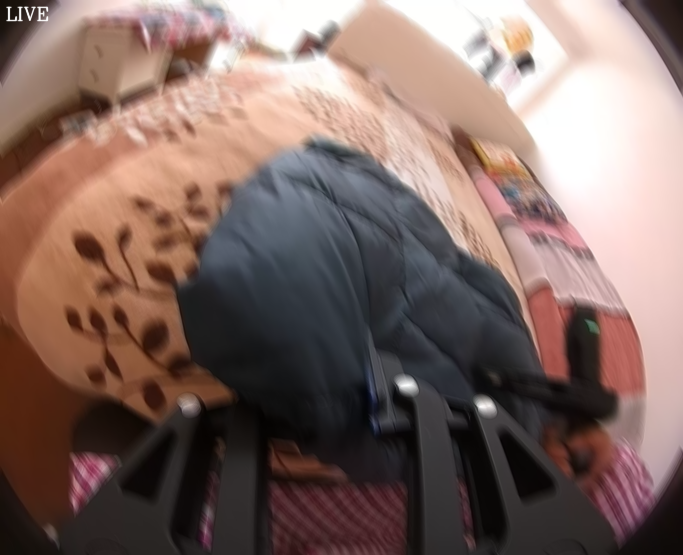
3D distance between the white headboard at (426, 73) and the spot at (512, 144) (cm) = 96.1
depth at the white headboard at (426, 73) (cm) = 138.4
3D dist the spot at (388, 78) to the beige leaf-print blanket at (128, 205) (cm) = 184.5
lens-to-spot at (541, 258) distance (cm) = 79.7
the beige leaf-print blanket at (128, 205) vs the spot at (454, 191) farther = spot at (454, 191)
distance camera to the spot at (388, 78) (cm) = 139.8
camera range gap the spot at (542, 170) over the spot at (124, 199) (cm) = 131.0
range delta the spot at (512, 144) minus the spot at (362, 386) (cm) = 156.9
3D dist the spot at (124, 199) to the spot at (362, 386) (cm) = 24.9
